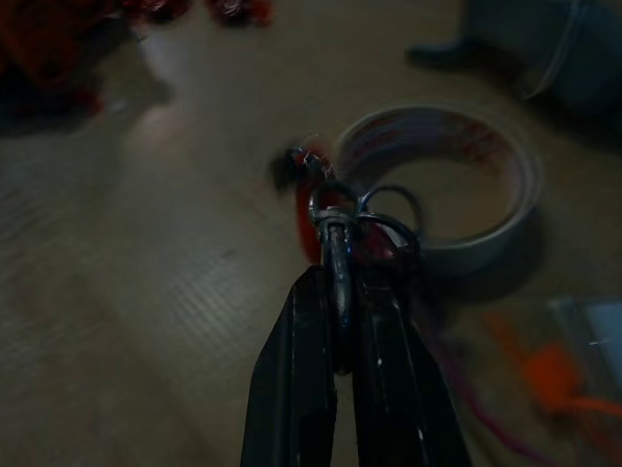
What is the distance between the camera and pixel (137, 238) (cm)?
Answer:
19.7 cm
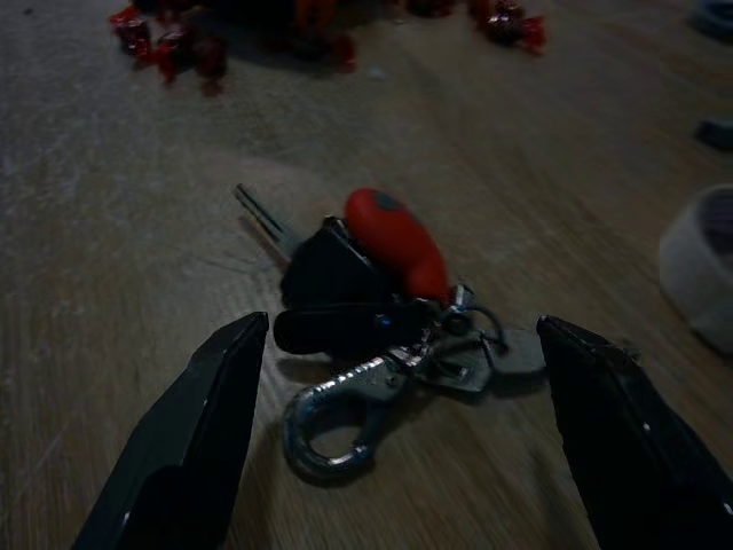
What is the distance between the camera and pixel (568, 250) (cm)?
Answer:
19.0 cm
